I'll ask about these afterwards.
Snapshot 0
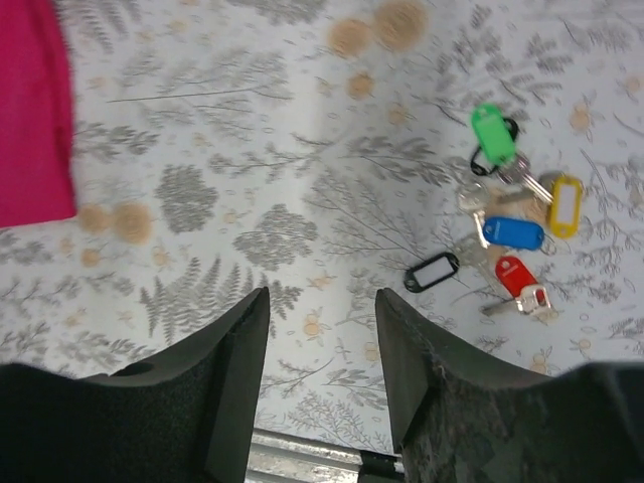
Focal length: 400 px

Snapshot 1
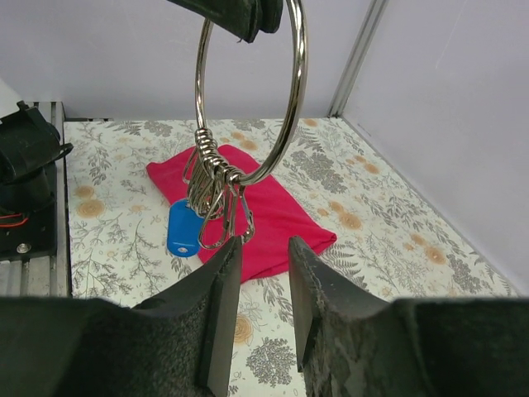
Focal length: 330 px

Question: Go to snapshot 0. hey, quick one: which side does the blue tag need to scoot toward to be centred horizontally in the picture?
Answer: left

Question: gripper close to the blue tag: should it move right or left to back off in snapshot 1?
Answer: right

